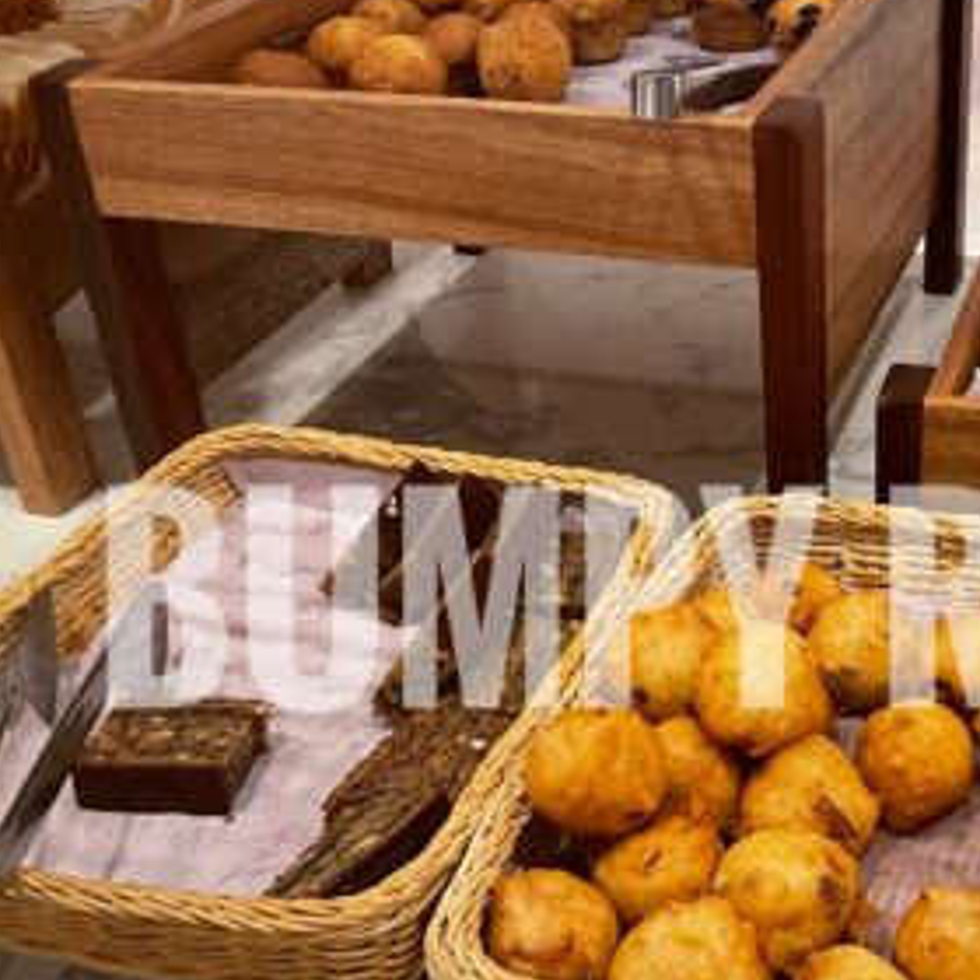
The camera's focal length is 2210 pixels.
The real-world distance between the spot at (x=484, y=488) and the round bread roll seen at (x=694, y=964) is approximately 32.2 centimeters.
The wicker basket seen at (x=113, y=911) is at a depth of 82.7 centimeters.
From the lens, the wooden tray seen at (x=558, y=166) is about 110.0 centimeters away.
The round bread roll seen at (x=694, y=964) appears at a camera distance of 80.1 centimeters.
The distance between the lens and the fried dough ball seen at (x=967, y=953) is 81.0 centimeters.
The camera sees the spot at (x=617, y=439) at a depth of 138.5 centimeters.
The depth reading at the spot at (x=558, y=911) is 81.6 centimeters.
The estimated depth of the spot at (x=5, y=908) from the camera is 85.0 centimeters.
